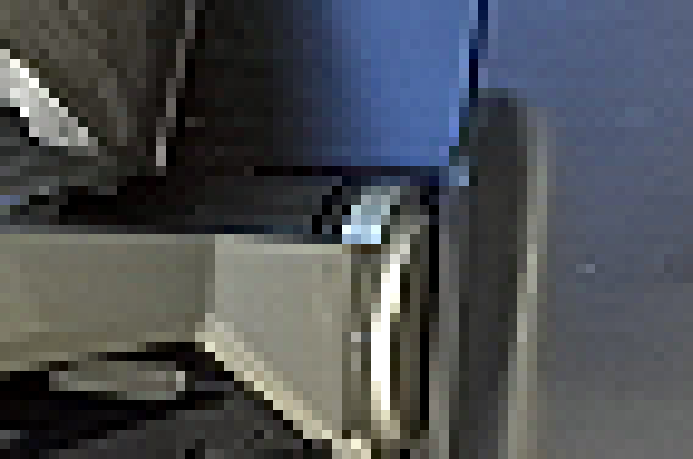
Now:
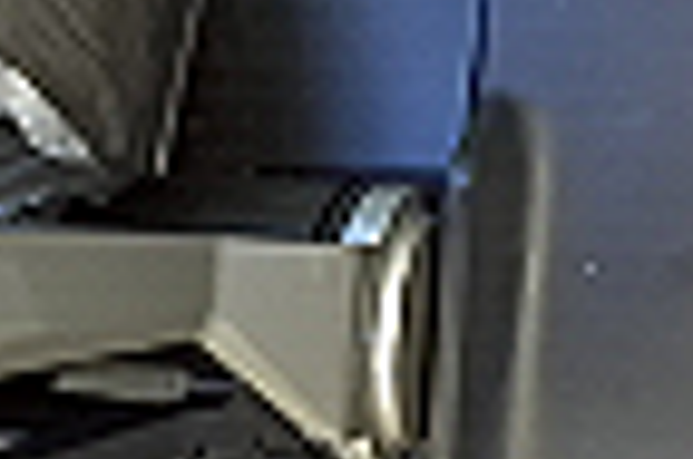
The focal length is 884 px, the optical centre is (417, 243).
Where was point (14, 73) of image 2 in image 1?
[16, 62]
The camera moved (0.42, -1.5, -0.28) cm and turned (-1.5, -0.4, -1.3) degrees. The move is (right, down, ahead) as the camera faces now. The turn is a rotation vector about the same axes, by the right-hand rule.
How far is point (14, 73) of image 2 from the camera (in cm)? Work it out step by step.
In image 1: (16, 62)
Lens distortion: small
With the camera's turn undone = (16, 62) rotated by (1.5, 0.4, 1.3) degrees = (26, 29)
Shift in y = 29 - 73 = -44 px
Pixels from centre = 29 - 243 = -214 px
Depth = (focal length * move down - pixels from centre * move ahead) / shift = (884 * (-1.5) - (-214) * (-0.28)) / (-44) = (-1326 - 59.92) / (-44) = -1385.92 / (-44) = 31.5 cm
